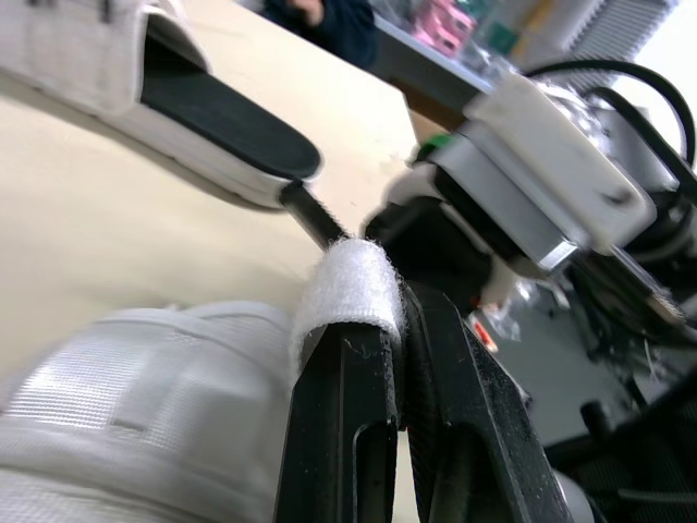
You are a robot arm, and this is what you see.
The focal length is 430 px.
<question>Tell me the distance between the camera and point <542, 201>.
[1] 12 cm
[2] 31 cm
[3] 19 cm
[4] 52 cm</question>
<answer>1</answer>
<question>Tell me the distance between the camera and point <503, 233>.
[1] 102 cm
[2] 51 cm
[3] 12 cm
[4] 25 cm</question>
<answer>3</answer>
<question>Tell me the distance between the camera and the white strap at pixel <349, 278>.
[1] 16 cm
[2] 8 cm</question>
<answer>2</answer>
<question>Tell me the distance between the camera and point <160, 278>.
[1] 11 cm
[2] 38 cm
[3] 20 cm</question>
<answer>3</answer>
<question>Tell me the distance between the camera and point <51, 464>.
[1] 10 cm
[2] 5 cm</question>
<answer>1</answer>
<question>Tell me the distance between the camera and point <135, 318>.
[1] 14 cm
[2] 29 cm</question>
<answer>1</answer>
